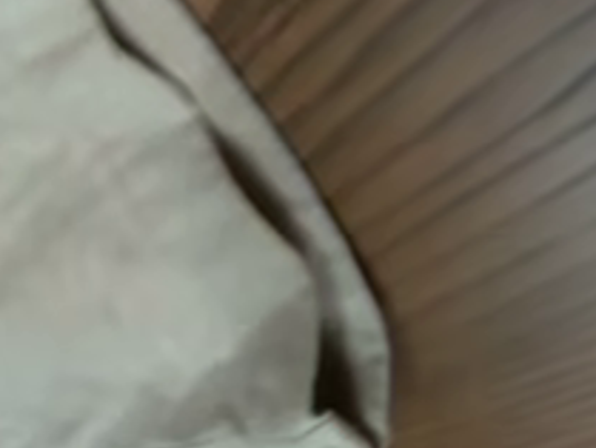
**Question:** Is the spot at pixel (480, 232) out past 10 cm from the camera? True or false?
**Answer:** true

**Question:** What's the camera's distance to the spot at pixel (320, 303) in centimeters? Number only.
**Answer:** 22

**Question:** whats closer to the camera the spot at pixel (394, 67) or the spot at pixel (326, 286)
**Answer:** spot at pixel (394, 67)

**Question:** Order the spot at pixel (571, 29) and the spot at pixel (383, 383) by distance to the camera: which is closest?
**Answer:** spot at pixel (571, 29)

**Question:** Taking depth into account, what's the distance between the spot at pixel (394, 67) and the spot at pixel (480, 232) in centimeters? Number only.
**Answer:** 4

